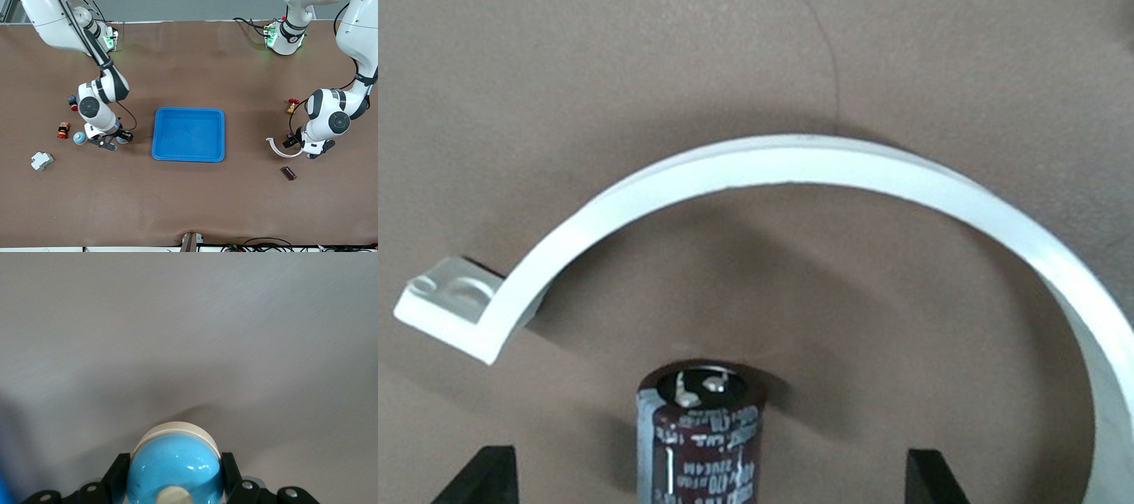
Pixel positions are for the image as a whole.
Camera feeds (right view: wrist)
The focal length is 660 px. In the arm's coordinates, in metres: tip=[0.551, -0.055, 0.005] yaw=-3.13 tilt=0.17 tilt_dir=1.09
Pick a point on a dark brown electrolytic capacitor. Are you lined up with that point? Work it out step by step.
Dark brown electrolytic capacitor: pixel (702, 477)
Going straight down, the gripper lands at: (711, 484)
Offset right in the image: about 0.000 m
Offset up in the image: about 0.012 m
Image right, in the arm's axes = (cos(yaw), sin(yaw)) = (cos(-3.13), sin(-3.13)) = (-1.000, -0.012)
Image up, in the arm's axes = (-sin(yaw), cos(yaw)) = (0.012, -1.000)
Move = offset right * image right + offset up * image up = 0.000 * (-1.000, -0.012) + 0.012 * (0.012, -1.000) = (0.000, -0.012) m
New position = tip + move = (0.551, -0.055) + (0.000, -0.012) = (0.551, -0.067) m
Length of the move = sqrt(0.000^2 + (-0.012)^2) = 0.012 m
Lined up (within 0.02 m)? 0.012 < 0.02, so yes
